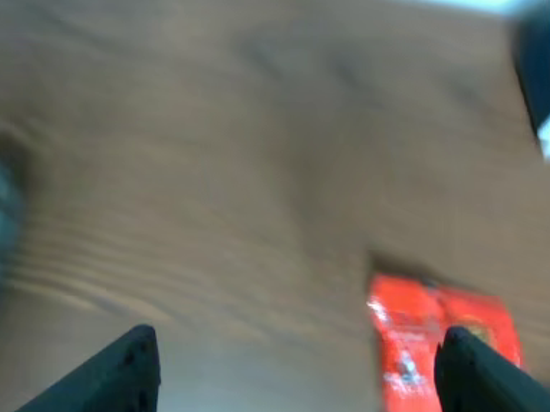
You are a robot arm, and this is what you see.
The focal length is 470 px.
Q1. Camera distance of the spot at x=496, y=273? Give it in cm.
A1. It's roughly 38.3 cm from the lens.

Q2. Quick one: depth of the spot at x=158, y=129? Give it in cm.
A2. Around 41.2 cm.

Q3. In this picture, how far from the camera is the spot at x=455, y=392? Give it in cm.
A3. It's roughly 8.2 cm from the lens.

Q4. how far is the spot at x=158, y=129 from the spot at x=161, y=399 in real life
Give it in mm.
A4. My estimate is 219 mm.

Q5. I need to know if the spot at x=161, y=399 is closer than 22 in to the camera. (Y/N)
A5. Y.

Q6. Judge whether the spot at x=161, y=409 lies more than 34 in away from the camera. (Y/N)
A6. N.

